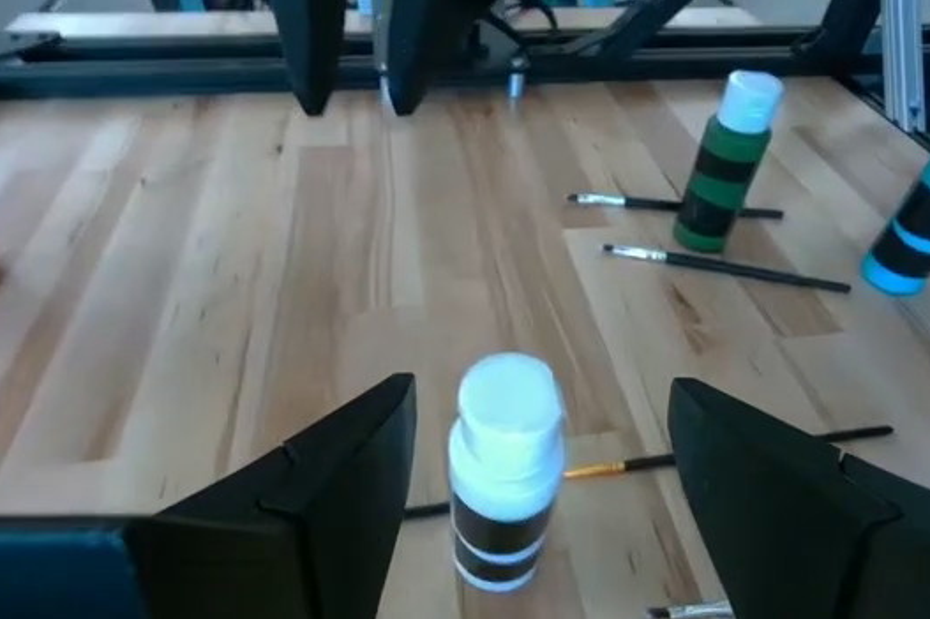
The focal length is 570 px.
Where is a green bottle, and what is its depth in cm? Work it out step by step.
Position in the image: (735, 138)
Opposite edges: (692, 247), (762, 72)
Apparent size = sqrt((762 - 692)**2 + (247 - 72)**2) = 188 px
Physical size ~ 10.0 cm
Distance from the camera = focal length * physical size / apparent size = 570 * 10.0 / 188 = 30.3 cm
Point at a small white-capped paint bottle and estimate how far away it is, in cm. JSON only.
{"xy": [503, 440], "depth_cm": 14.0}
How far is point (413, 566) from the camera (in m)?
0.21
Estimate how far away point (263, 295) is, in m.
0.30
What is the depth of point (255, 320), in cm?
29.1
